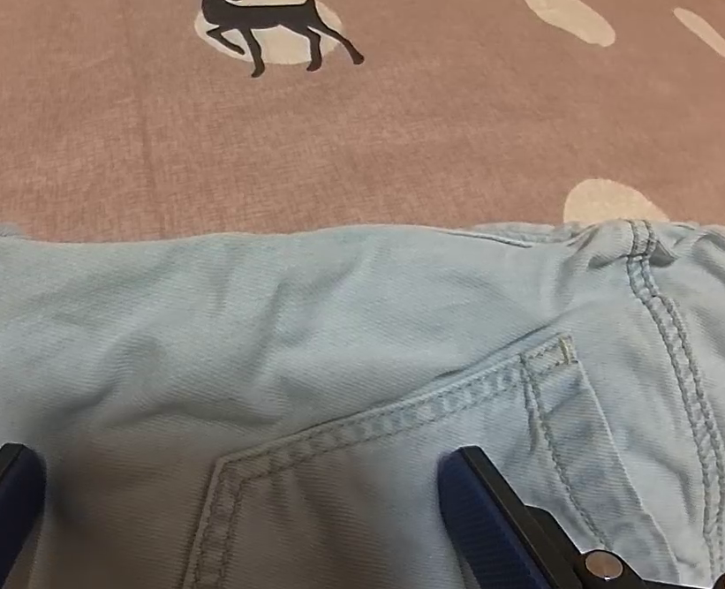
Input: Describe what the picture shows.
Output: Light blue denim clothing with a stitched pocket lies on a pink fabric with pale spots and a dark animal figure, seen between two dark blue and black gripper jaws.
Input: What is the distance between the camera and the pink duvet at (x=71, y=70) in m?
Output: 0.183
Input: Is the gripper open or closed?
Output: The gripper is open, with its two jaws well apart.
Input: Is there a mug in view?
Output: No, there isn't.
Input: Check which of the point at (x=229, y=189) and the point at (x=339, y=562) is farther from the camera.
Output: point at (x=229, y=189)
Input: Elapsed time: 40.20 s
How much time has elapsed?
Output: 40.20 s
